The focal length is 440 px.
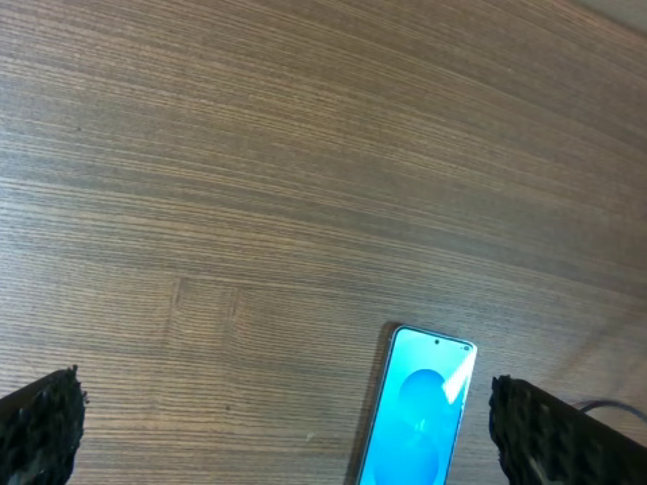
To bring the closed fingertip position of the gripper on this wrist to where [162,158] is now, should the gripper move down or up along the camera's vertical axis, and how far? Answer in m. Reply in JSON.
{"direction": "up", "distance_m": 0.087}

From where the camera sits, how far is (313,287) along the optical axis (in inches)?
11.75

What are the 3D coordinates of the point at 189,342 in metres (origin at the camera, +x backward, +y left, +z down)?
(-0.268, 0.084, 0.063)

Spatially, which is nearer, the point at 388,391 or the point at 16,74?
the point at 16,74

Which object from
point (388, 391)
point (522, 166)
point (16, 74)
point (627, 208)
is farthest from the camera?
point (627, 208)

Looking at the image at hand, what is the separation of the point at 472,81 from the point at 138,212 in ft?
0.882

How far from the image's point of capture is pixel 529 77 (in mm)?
369

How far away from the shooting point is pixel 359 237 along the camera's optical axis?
12.26 inches

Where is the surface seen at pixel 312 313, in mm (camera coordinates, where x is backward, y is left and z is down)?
(-297, 8, 48)

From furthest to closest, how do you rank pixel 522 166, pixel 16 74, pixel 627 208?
pixel 627 208 → pixel 522 166 → pixel 16 74

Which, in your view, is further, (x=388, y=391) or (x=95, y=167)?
(x=388, y=391)

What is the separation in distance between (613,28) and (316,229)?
0.338m

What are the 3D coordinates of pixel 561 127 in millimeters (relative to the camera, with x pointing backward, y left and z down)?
(-380, -200, -97)

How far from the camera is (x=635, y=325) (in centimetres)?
40.5

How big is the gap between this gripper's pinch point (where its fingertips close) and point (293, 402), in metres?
0.209

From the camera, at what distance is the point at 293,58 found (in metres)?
0.298

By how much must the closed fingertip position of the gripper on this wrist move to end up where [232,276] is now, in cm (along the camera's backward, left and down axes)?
(-18.4, 5.2, -1.2)

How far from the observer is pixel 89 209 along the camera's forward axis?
250 millimetres

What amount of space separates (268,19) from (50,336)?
243mm

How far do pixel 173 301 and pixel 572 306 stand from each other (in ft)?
1.060

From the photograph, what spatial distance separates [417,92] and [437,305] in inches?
6.30

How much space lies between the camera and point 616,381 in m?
0.395

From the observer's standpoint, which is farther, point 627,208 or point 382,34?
point 627,208

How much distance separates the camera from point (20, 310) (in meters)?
0.236

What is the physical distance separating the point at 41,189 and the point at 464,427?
1.098ft

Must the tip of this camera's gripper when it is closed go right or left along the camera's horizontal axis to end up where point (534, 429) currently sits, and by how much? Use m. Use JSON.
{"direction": "right", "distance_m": 0.047}

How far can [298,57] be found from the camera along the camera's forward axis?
299mm
